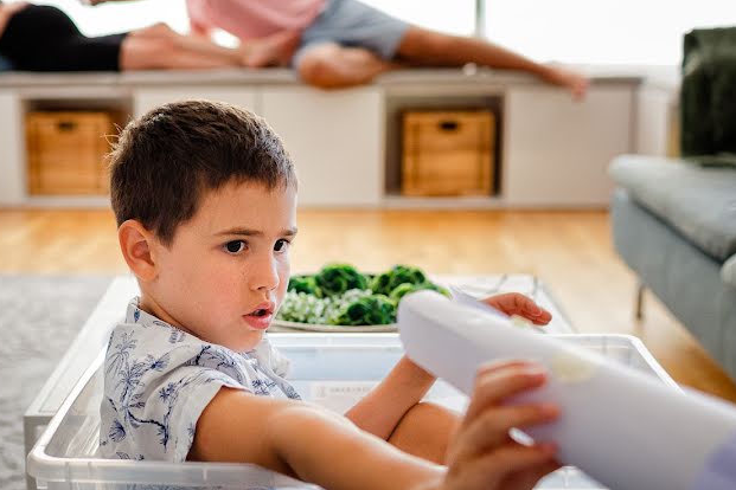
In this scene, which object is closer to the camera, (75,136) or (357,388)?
(357,388)

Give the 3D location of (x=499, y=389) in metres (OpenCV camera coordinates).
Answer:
(0.07, 0.07, 0.57)

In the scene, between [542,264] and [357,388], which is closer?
[357,388]

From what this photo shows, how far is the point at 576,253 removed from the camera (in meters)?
3.90

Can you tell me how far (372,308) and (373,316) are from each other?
15mm

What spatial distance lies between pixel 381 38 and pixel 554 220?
40.2 inches

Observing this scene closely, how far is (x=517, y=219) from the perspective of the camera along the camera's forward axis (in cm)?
453

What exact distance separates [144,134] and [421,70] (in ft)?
12.6

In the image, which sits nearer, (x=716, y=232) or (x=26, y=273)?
(x=716, y=232)

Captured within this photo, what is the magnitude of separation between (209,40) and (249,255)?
3954mm

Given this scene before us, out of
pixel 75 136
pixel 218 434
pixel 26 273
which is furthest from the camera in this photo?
pixel 75 136

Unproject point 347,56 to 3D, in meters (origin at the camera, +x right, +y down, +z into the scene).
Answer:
(-0.08, -0.76, 4.58)

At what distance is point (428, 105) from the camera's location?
17.0 ft

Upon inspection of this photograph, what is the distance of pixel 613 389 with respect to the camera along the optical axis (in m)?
0.52

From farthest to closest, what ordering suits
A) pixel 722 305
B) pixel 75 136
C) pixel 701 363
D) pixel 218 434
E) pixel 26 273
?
pixel 75 136, pixel 26 273, pixel 701 363, pixel 722 305, pixel 218 434

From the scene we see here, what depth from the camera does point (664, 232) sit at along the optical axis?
2.66 m

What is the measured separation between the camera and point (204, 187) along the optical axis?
92 cm

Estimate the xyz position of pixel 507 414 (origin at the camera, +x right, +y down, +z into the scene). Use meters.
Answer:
(0.07, 0.08, 0.56)

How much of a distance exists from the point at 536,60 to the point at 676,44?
0.81 meters

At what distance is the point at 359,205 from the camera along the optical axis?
186 inches

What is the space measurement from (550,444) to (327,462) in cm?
18

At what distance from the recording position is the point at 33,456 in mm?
842

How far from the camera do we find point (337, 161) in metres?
4.68
